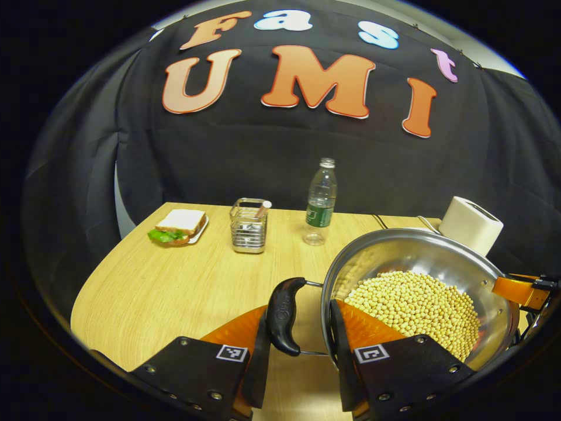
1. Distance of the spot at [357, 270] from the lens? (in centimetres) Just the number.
20.2
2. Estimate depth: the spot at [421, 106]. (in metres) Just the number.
0.485
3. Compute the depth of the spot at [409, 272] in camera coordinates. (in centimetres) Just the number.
20.7
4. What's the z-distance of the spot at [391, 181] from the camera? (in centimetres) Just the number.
66.5
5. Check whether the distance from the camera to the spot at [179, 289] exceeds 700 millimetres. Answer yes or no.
No.
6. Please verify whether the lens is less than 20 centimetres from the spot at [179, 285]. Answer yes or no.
No.
